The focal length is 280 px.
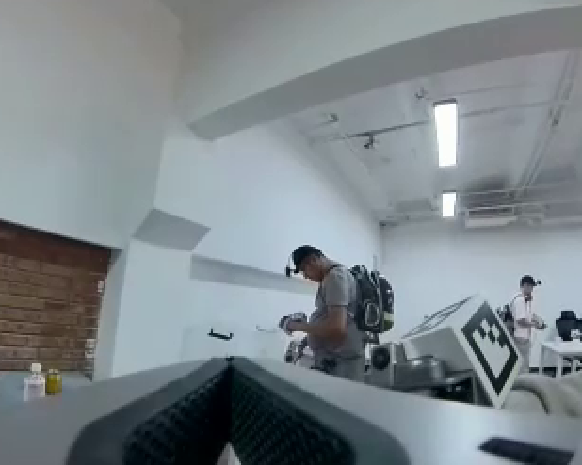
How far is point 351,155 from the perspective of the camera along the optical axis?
3.75 meters

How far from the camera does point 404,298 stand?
18.896 ft

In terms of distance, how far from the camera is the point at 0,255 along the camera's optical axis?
2.776 ft

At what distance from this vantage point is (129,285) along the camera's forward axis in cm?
125.7

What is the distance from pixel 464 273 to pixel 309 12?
5659mm

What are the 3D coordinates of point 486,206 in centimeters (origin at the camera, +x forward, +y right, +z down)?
(493.8, 364.6, -44.9)

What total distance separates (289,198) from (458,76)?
6.696 ft

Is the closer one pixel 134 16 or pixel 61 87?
pixel 61 87

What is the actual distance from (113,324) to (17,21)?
1602mm

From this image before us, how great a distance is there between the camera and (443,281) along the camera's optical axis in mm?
5519

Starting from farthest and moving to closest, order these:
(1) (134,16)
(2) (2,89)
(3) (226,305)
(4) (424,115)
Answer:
(4) (424,115) > (3) (226,305) > (1) (134,16) > (2) (2,89)

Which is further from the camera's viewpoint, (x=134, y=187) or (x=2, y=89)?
(x=134, y=187)

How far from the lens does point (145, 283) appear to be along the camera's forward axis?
134.3 centimetres

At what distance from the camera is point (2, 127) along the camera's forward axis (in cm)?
75.9

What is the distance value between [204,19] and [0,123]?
1.53 meters

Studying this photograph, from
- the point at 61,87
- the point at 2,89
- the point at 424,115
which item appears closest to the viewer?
the point at 2,89

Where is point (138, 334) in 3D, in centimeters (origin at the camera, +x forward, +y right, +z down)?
(127.5, -76.5, 54.0)

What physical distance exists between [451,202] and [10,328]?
5422mm

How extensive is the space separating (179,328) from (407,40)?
1.77 metres

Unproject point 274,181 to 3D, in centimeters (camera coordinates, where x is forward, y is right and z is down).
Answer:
(265.1, -15.3, -48.2)

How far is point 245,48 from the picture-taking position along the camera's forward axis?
1.36 meters

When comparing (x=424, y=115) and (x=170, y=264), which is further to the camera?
(x=424, y=115)

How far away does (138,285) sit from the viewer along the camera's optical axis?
1302mm
